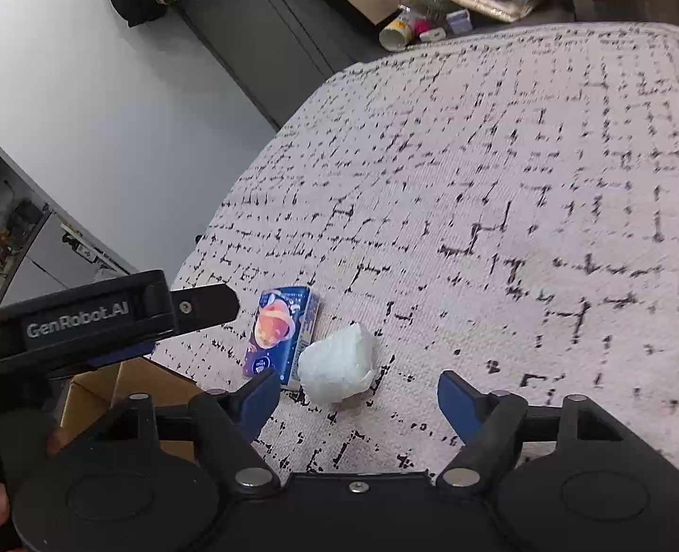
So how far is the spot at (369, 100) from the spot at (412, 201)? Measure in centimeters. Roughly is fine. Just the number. 25
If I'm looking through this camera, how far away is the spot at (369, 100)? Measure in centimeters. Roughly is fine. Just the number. 44
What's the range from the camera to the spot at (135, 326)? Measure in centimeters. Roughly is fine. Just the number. 10
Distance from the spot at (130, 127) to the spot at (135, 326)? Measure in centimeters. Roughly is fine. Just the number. 140
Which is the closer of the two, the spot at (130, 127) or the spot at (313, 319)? spot at (313, 319)
